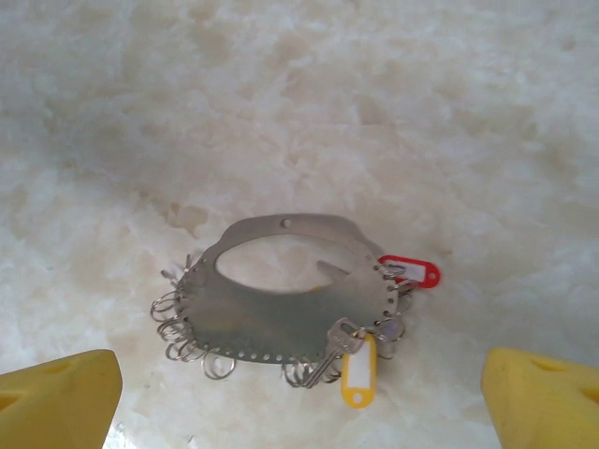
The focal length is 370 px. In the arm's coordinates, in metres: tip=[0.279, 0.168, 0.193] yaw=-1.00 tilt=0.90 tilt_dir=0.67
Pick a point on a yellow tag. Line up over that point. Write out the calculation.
Yellow tag: at (357, 376)
Spot straight below the gripper: (332, 391)
Error right in the picture: about 0.018 m
Error up in the picture: about 0.008 m
Picture right, in the arm's axes = (cos(yaw), sin(yaw)) = (cos(-1.00), sin(-1.00)) = (0.540, -0.841)
Picture up, in the arm's axes = (-sin(yaw), cos(yaw)) = (0.841, 0.540)
Move = error right * picture right + error up * picture up = 0.018 * (0.540, -0.841) + 0.008 * (0.841, 0.540) = (0.016, -0.011) m
Goal = tip + move = (0.279, 0.168) + (0.016, -0.011) = (0.295, 0.157) m
Length of the move = sqrt(0.016^2 + (-0.011)^2) = 0.019 m
Already lined up (within 0.02 m)? 0.019 < 0.02, so yes
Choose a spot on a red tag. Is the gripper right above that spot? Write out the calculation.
Red tag: at (412, 273)
Spot straight below the gripper: (332, 391)
Error right in the picture: about 0.065 m
Error up in the picture: about 0.083 m
Picture right, in the arm's axes = (cos(yaw), sin(yaw)) = (cos(-1.00), sin(-1.00)) = (0.540, -0.841)
Picture up, in the arm's axes = (-sin(yaw), cos(yaw)) = (0.841, 0.540)
Move = error right * picture right + error up * picture up = 0.065 * (0.540, -0.841) + 0.083 * (0.841, 0.540) = (0.105, -0.010) m
Goal = tip + move = (0.279, 0.168) + (0.105, -0.010) = (0.384, 0.158) m
Length of the move = sqrt(0.105^2 + (-0.010)^2) = 0.105 m
Lined up (within 0.02 m)? 0.105 >= 0.02, so no
